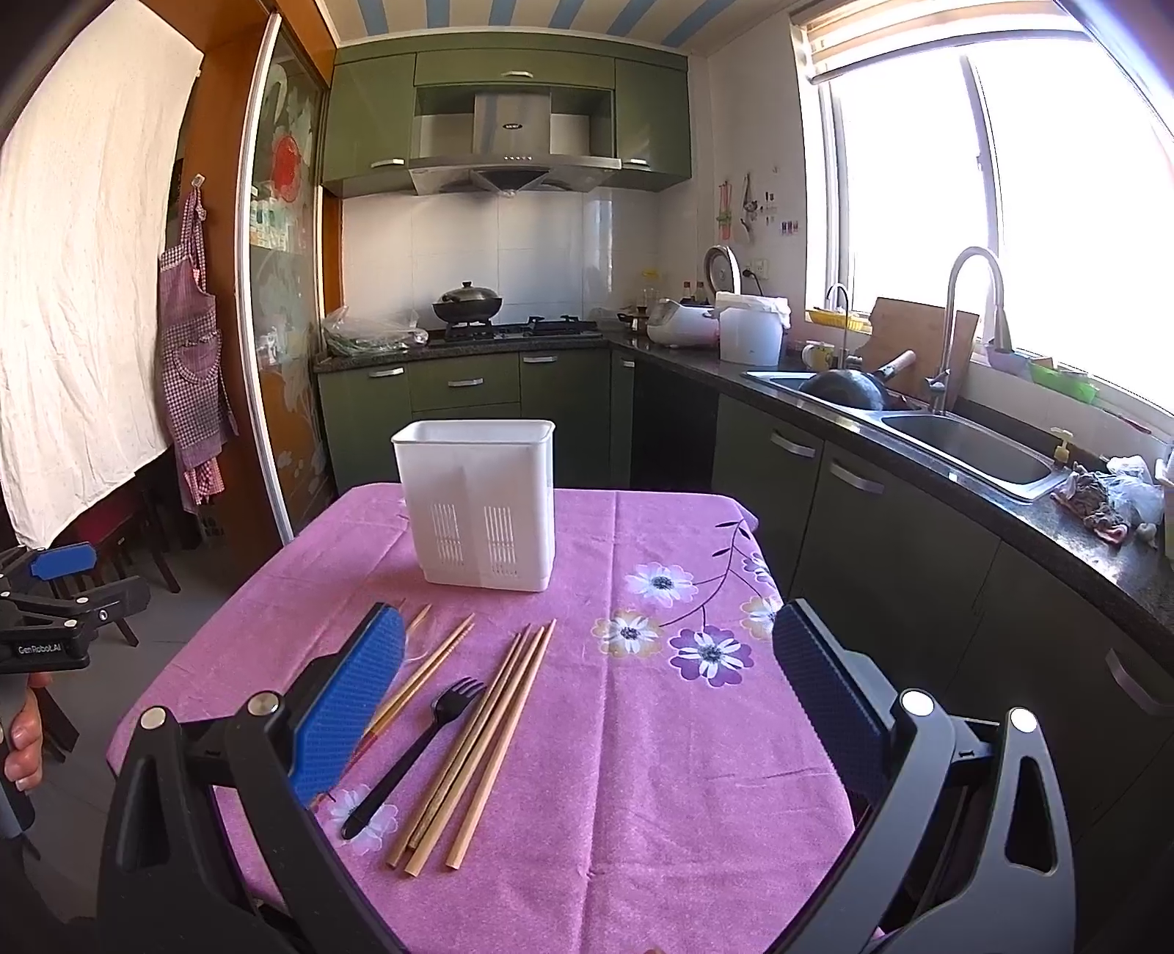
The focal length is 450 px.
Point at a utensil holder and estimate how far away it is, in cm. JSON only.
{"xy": [478, 507], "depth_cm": 39.6}
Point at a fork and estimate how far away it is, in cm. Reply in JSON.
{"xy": [426, 742], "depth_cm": 26.7}
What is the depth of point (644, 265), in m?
2.292
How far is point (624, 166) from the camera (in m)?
1.689
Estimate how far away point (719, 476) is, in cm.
117.1
